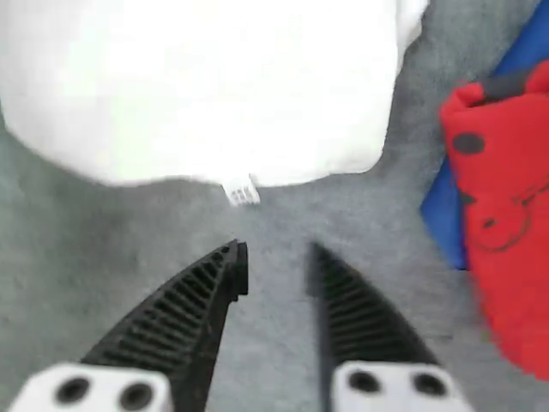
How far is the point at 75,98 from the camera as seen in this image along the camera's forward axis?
177mm

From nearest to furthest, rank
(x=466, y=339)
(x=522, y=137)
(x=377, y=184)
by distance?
(x=522, y=137), (x=377, y=184), (x=466, y=339)

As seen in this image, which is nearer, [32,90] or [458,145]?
[458,145]

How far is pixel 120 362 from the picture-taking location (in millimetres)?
82

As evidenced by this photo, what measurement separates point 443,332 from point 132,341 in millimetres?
184

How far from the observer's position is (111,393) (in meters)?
0.072

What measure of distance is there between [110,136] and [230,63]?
2.56 inches

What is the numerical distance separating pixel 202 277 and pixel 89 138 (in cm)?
10.5

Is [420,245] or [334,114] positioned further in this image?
[420,245]

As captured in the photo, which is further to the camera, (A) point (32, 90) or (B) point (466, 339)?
(B) point (466, 339)

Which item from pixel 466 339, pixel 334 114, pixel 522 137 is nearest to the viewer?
pixel 522 137

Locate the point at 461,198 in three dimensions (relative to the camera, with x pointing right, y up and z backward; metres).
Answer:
(0.078, 0.002, -0.159)

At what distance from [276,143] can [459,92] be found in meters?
0.074

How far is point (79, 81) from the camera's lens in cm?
17.5

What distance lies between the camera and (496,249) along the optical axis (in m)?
0.159

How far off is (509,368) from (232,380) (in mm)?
161

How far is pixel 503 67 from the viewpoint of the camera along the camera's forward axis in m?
0.156

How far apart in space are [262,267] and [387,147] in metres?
0.088

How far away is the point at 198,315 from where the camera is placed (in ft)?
0.323

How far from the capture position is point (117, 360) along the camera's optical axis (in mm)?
82

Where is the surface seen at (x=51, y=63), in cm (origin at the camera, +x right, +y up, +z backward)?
(-9.6, 6.2, -17.3)

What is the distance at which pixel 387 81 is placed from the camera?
0.154 metres

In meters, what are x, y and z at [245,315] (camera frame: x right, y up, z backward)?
(-0.013, -0.063, -0.219)
